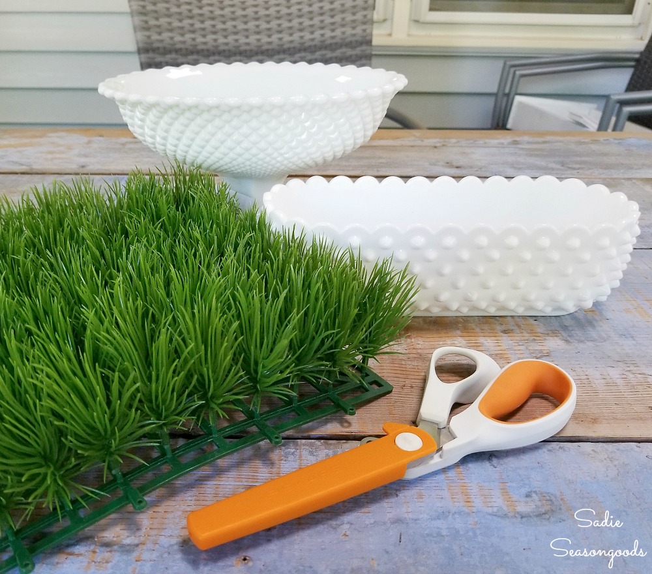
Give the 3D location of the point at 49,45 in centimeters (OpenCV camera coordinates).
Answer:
(-80, -69, 154)

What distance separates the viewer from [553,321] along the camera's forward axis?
43 centimetres

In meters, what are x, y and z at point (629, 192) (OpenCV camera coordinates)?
(0.39, -0.12, 0.70)

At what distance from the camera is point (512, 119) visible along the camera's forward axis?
1633mm

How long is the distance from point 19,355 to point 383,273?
0.21 m

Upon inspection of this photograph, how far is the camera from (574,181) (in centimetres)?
48

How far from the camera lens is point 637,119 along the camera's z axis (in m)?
1.57

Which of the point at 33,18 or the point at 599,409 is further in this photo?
the point at 33,18

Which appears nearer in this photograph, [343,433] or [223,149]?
[343,433]

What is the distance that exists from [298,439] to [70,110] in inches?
66.3

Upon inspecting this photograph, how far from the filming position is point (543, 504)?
0.90ft

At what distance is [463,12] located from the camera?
1583 mm

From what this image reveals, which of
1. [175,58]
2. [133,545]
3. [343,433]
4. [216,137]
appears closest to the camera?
[133,545]

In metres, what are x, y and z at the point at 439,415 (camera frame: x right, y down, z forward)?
(0.07, 0.07, 0.31)

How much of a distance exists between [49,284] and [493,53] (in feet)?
5.33

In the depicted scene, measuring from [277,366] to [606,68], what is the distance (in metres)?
1.69

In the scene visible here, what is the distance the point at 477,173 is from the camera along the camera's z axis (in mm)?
768

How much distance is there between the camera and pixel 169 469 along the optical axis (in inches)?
11.0

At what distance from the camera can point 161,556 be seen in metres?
0.25

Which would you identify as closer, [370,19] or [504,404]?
[504,404]

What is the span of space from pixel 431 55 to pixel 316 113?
1.29 m

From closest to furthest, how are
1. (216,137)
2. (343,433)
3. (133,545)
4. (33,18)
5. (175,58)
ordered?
(133,545) → (343,433) → (216,137) → (175,58) → (33,18)

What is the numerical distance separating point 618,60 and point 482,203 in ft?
4.38
